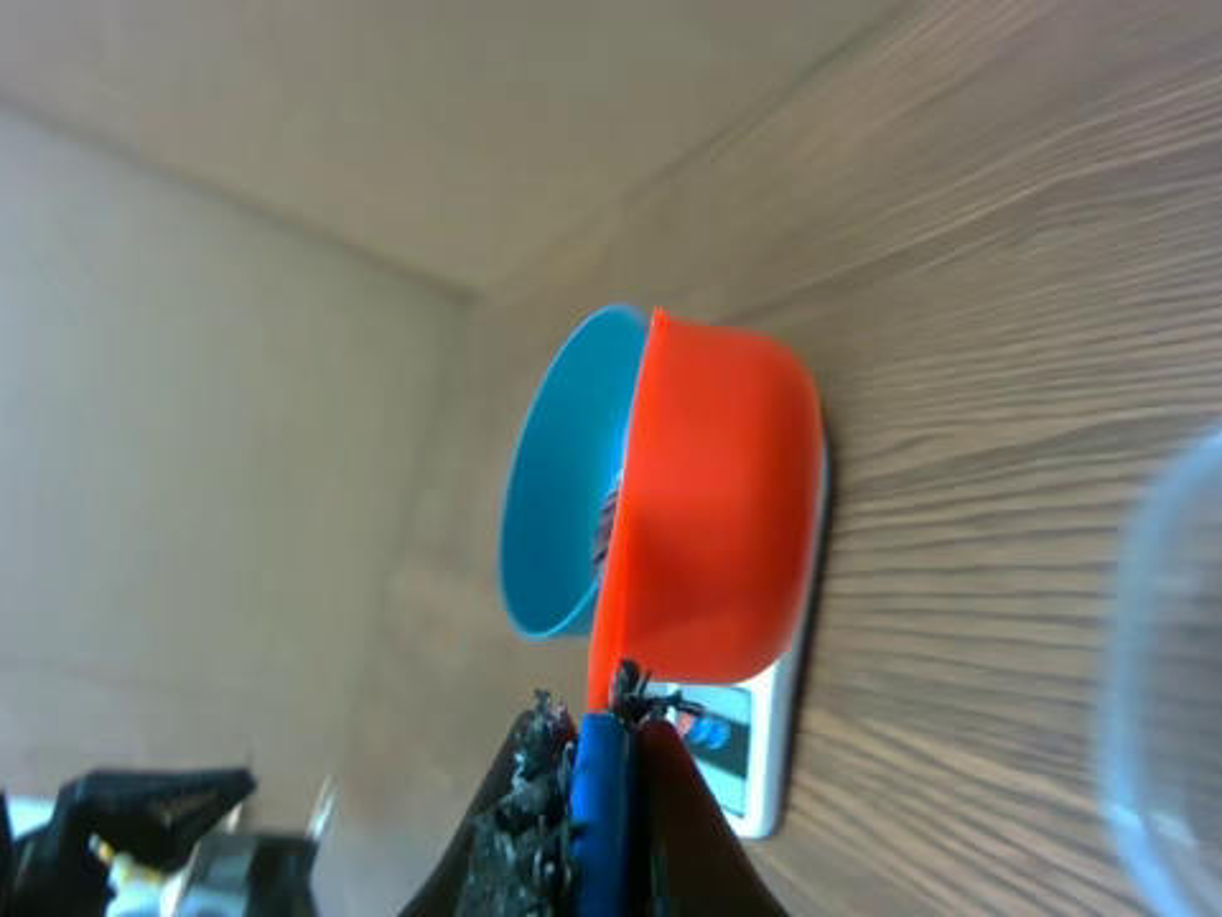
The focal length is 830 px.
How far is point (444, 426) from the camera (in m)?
1.11
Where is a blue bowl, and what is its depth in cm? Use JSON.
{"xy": [568, 447], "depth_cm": 48.6}
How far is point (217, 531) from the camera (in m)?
1.06
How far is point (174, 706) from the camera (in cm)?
104.6
